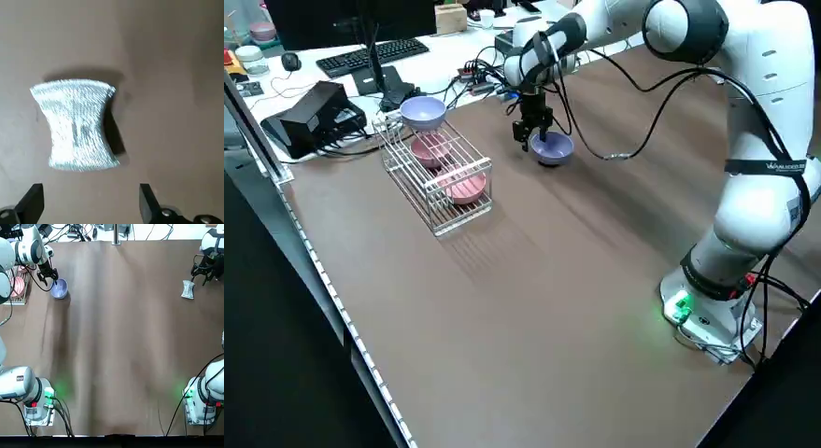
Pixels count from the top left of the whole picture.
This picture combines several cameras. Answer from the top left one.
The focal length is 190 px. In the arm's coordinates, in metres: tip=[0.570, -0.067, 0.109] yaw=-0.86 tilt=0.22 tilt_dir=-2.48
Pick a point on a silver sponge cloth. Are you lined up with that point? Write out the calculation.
Silver sponge cloth: at (76, 124)
Spot straight below the gripper: (97, 141)
Offset right in the picture ≈ -0.026 m
Offset up in the picture ≈ 0.021 m
Picture right, in the arm's axes = (cos(yaw), sin(yaw)) = (cos(-0.86), sin(-0.86)) = (0.652, -0.758)
Picture up, in the arm's axes = (-sin(yaw), cos(yaw)) = (0.758, 0.652)
Move = offset right * picture right + offset up * picture up = -0.026 * (0.652, -0.758) + 0.021 * (0.758, 0.652) = (-0.001, 0.033) m
Target = tip + move = (0.570, -0.067) + (-0.001, 0.033) = (0.569, -0.034) m
Length of the move = sqrt((-0.001)^2 + 0.033^2) = 0.033 m
Lined up (within 0.02 m)? 0.033 >= 0.02, so no
